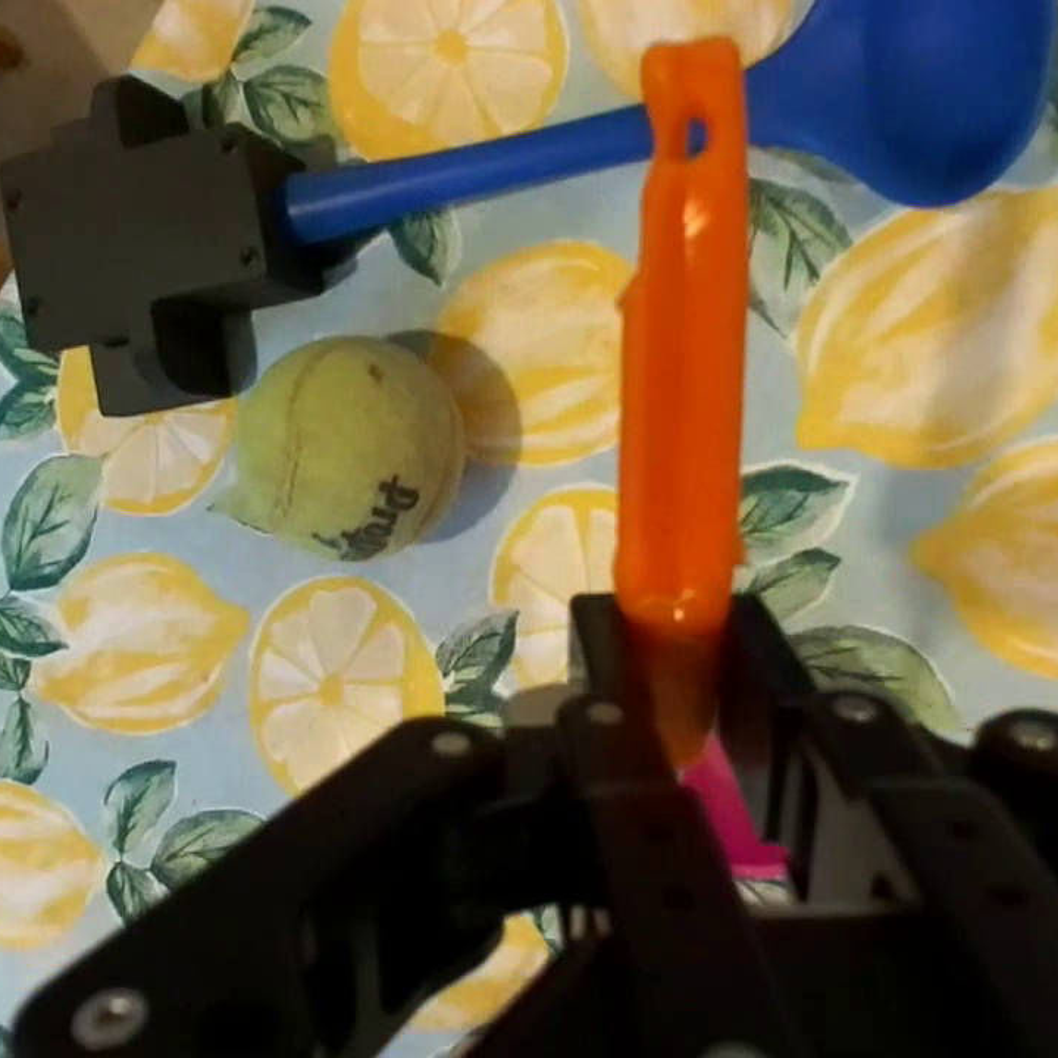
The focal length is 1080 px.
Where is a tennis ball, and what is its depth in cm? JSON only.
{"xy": [351, 435], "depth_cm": 28.7}
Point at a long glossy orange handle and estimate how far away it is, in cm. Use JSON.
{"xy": [685, 299], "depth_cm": 14.6}
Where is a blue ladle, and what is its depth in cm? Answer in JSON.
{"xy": [901, 90], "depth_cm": 28.3}
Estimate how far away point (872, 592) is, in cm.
31.0
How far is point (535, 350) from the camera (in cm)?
33.4
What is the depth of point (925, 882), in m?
0.09
